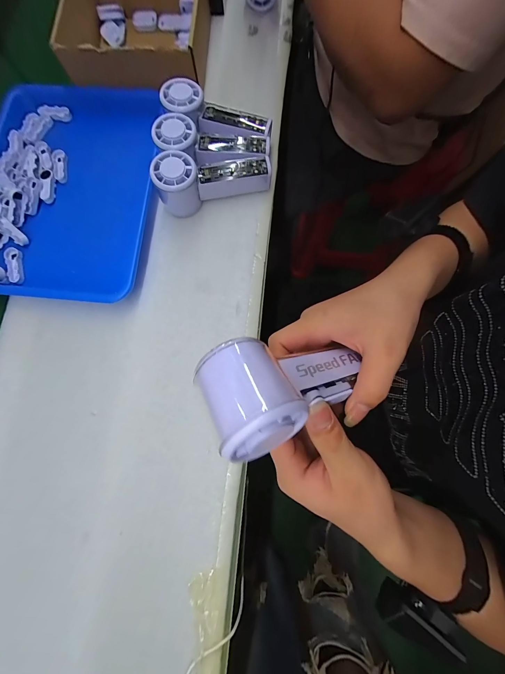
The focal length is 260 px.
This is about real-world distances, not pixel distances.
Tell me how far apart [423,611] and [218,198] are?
1.652 feet

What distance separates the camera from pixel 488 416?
0.226 meters

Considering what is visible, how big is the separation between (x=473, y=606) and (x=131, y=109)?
2.394 feet

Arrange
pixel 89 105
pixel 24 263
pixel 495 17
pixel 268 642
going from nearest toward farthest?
1. pixel 495 17
2. pixel 24 263
3. pixel 89 105
4. pixel 268 642

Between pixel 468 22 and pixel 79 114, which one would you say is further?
pixel 79 114

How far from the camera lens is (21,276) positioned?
1.196 ft

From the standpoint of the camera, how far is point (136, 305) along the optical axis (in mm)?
353

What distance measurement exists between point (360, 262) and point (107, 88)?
0.869 meters

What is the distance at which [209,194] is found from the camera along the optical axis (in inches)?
14.58

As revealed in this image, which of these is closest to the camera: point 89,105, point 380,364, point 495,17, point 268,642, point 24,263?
point 380,364

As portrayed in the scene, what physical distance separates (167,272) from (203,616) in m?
0.400

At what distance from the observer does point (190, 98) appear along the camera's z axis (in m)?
0.355

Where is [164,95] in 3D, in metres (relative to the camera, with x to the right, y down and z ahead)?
(-0.119, -0.328, 0.358)

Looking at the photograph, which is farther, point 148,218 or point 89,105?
point 89,105

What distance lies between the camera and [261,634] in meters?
0.535

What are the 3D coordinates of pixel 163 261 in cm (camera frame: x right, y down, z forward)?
(-12.5, -10.6, 37.3)

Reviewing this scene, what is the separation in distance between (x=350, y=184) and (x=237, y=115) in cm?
32.5

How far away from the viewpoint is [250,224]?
377mm

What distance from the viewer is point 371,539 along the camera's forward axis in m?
0.200

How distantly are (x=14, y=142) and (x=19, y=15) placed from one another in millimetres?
546

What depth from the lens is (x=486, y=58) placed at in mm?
295

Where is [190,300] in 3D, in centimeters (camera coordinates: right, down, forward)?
(-8.2, -4.8, 35.2)
